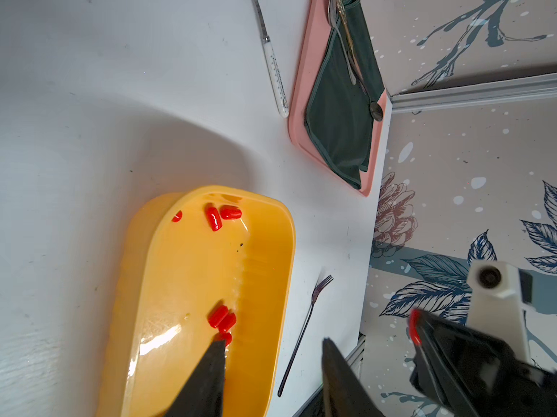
For alignment with the box at 193,281, what lateral step should the arm take? Spell it out.
Left eight centimetres.

What's the approach distance from the fingertips to the box at 193,281? Spell it out.
Thirteen centimetres.

